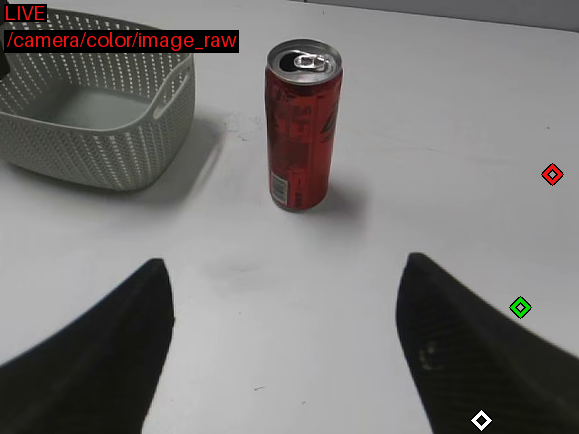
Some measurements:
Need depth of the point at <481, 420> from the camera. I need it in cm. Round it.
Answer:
8
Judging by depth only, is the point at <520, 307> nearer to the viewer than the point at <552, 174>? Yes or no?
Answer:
yes
